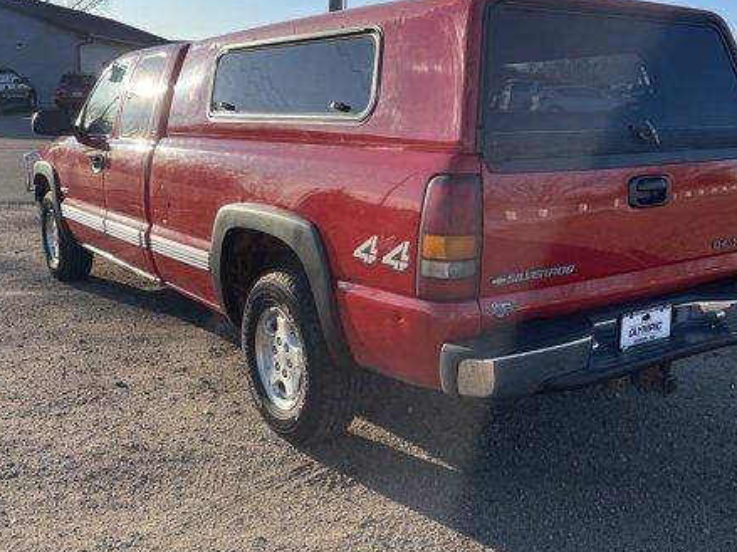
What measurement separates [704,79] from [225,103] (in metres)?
2.38

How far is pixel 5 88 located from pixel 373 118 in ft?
110

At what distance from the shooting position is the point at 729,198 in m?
3.70

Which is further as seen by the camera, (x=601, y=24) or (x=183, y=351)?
(x=183, y=351)

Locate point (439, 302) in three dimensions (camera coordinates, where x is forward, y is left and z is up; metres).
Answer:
(3.03, -0.25, -0.10)

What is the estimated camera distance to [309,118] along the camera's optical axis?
3728mm

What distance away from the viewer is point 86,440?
405cm

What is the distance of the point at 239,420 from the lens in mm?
4267

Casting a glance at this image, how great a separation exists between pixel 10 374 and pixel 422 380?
2.78 m

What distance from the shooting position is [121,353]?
17.3 feet

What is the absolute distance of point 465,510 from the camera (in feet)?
11.0

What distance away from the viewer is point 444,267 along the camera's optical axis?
117 inches

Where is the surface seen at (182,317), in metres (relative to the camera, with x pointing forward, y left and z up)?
(5.99, 1.27, -0.28)

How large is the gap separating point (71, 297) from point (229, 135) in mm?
2864

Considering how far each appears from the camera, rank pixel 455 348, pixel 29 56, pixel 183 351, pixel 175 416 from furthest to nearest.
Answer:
pixel 29 56 → pixel 183 351 → pixel 175 416 → pixel 455 348

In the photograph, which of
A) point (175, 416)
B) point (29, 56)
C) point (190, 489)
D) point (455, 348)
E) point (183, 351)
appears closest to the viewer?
point (455, 348)

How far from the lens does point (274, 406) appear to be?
4.04 meters

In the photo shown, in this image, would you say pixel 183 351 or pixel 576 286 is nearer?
pixel 576 286

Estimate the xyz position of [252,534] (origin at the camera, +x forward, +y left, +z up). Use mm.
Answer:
(3228, 422, -949)

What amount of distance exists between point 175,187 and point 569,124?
7.70ft

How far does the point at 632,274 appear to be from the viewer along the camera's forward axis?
3429 millimetres

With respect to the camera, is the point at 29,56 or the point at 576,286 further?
the point at 29,56

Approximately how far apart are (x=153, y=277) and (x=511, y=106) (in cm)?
280
